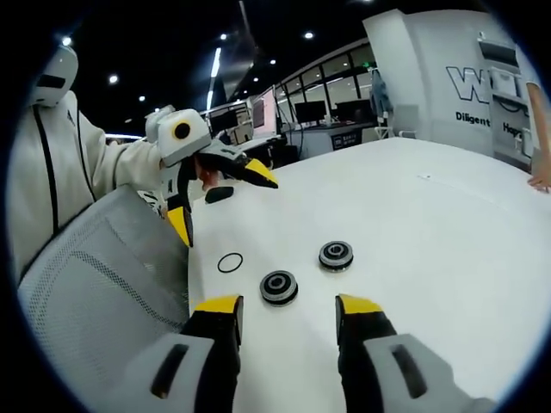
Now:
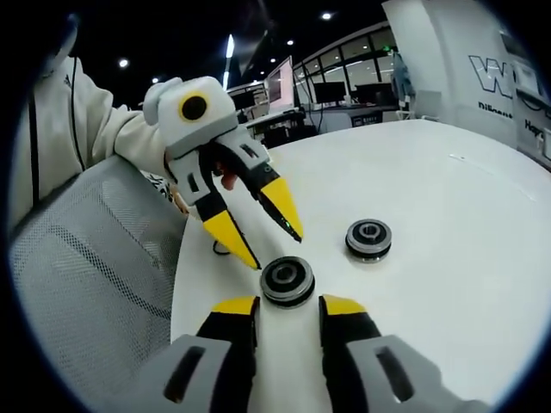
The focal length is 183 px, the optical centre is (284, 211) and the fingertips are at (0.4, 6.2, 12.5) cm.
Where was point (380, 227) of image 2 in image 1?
[344, 246]
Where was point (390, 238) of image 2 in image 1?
[351, 254]
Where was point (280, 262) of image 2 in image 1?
[273, 275]
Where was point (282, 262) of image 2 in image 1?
[275, 275]
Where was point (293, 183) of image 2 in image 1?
[275, 208]
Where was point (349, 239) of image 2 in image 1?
[321, 256]
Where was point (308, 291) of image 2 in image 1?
[293, 293]
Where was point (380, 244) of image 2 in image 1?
[344, 259]
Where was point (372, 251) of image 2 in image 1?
[338, 264]
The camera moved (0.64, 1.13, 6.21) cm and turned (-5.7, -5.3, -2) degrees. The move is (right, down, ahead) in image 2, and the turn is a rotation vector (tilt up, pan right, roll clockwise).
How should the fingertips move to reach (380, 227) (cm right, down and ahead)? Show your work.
Same point in image 1: (344, 246)
Lens distortion: too large to triangulate
Estimated depth ≈ 14.7 cm
Right of the camera ≈ 8.7 cm
Down from the camera ≈ 1.5 cm
Offset = (right, down, depth) - fingertips = (8.7, 1.5, 14.7) - (0.4, 6.2, 12.5) = (8.3, -4.7, 2.2) cm
Between the fingers? no
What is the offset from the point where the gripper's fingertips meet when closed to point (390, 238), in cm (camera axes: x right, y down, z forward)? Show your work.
Same point in image 1: (351, 254)
Lens distortion: too large to triangulate
Estimated depth ≈ 13.4 cm
Right of the camera ≈ 9.0 cm
Down from the camera ≈ 2.3 cm
Offset = (right, down, depth) - fingertips = (9.0, 2.3, 13.4) - (0.4, 6.2, 12.5) = (8.6, -3.9, 0.9) cm
Between the fingers? no
